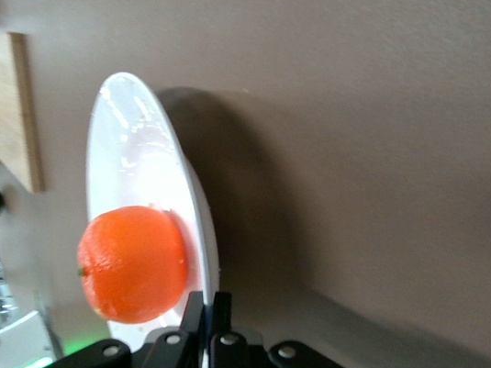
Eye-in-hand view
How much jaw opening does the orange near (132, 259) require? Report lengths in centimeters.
6.1

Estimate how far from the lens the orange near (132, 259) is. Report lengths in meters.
0.194

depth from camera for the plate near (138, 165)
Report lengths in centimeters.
24.8

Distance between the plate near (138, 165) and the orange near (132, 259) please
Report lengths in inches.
3.0

